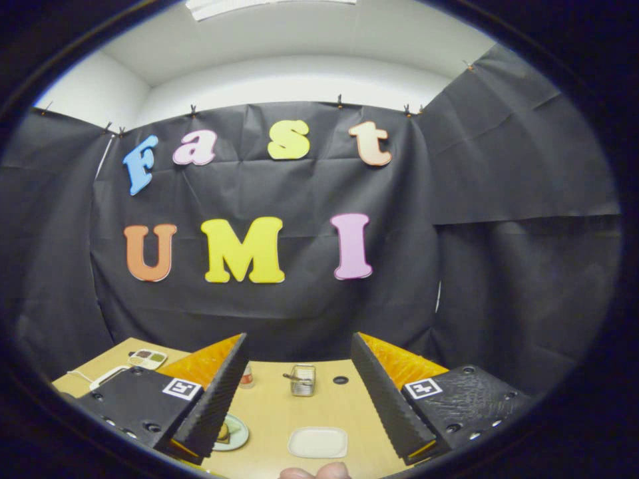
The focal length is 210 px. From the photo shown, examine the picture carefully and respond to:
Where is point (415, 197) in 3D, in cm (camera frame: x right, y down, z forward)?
(44.0, -22.2, 89.8)

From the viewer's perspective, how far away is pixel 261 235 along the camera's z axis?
0.88 metres

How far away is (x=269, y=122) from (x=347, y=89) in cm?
54.4

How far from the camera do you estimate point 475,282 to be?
2.104 ft

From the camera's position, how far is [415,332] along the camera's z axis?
86.5 centimetres

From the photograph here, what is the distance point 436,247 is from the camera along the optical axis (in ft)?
2.85

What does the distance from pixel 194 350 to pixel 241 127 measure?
1.29 meters

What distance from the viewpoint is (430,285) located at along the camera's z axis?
2.839 ft

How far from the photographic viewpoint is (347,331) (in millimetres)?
899

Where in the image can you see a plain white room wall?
(283, 80)

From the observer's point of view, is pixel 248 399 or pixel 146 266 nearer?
pixel 248 399

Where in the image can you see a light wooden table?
(330, 405)

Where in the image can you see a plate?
[235,431]

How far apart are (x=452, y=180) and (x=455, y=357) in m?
0.87

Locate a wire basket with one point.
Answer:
[302,379]

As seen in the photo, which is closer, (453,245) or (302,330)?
(453,245)

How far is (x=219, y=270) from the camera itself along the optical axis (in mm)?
852

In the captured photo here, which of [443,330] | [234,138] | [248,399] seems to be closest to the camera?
[248,399]

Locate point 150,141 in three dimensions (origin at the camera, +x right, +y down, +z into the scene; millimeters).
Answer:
(-937, -653, 787)

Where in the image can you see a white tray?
[317, 442]

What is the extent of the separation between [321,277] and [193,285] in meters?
0.58

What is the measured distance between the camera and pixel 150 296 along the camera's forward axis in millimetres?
761
